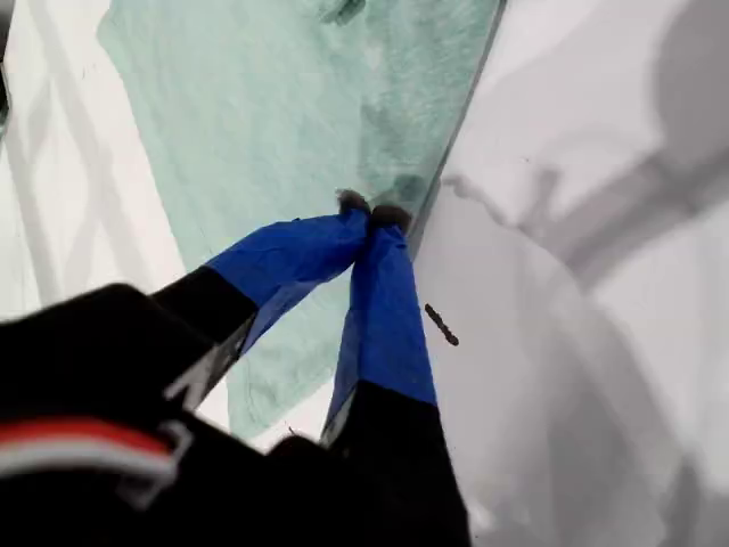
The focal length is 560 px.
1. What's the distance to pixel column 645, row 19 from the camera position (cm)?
About 18.3 centimetres
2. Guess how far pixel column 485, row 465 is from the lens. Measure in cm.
About 23.3 centimetres
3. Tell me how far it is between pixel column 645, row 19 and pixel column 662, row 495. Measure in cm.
About 15.6 centimetres
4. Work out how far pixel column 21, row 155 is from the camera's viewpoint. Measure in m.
About 0.626 metres
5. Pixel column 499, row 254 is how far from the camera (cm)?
About 22.3 centimetres
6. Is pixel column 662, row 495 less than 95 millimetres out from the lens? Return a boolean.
False
